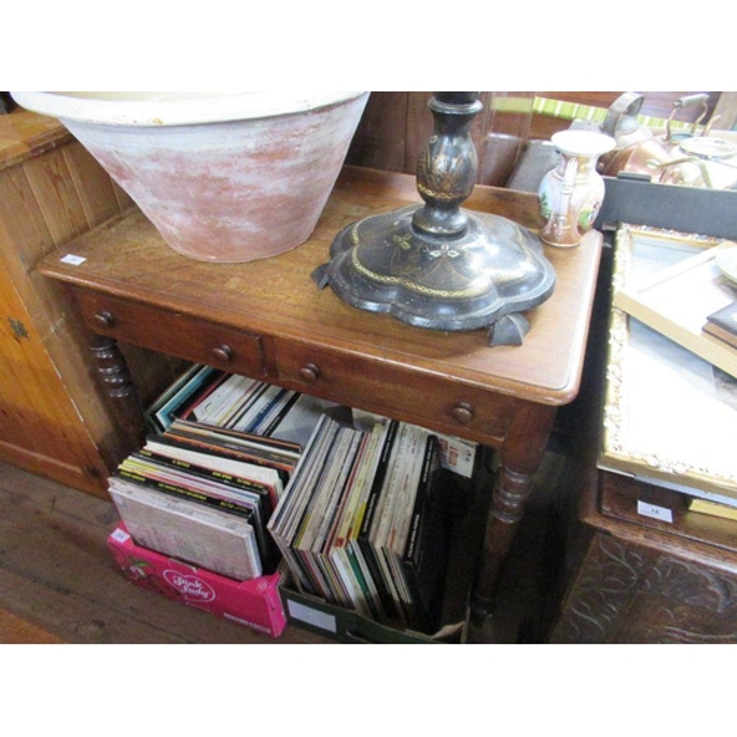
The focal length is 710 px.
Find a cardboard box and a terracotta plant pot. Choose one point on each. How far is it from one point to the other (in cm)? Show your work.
Cardboard box: at (353, 621), depth ≈ 143.4 cm
Terracotta plant pot: at (215, 162), depth ≈ 106.4 cm
Gap across the image ≈ 84.1 cm
Depth gap = 143.4 − 106.4 = 37.0 cm
Distance = √(gap across the image² + depth gap²) = √(84.1² + 37.0²) = 91.9 cm
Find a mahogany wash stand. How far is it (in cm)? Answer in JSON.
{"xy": [344, 339], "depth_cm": 111.1}
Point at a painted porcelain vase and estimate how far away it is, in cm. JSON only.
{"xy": [572, 187], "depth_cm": 120.4}
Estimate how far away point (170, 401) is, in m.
1.648
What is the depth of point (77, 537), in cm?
180.0
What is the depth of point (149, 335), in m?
1.320
